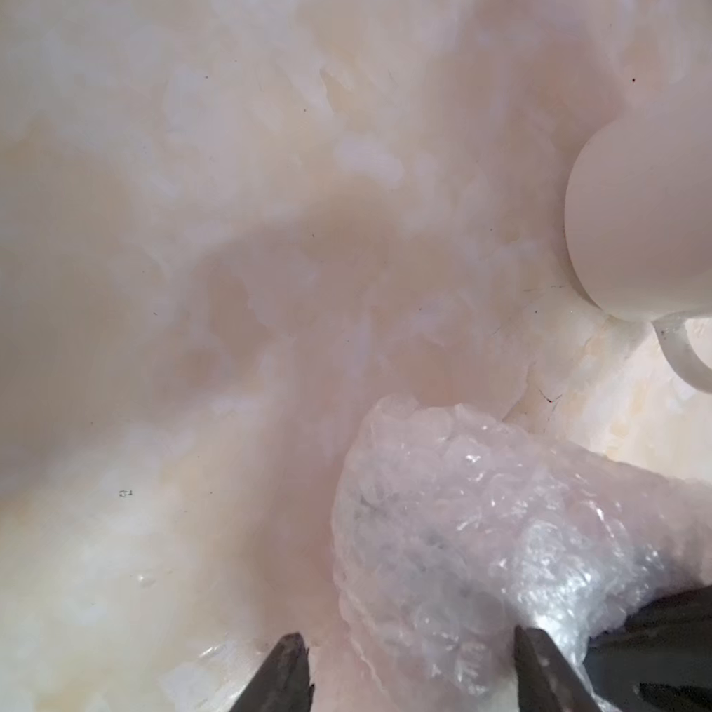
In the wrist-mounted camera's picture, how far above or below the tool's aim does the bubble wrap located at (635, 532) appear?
5 millimeters up.
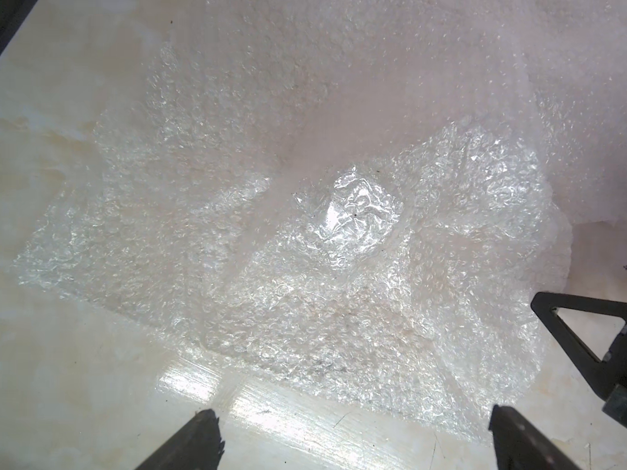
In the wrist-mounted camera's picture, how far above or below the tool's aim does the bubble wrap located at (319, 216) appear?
9 millimeters up.
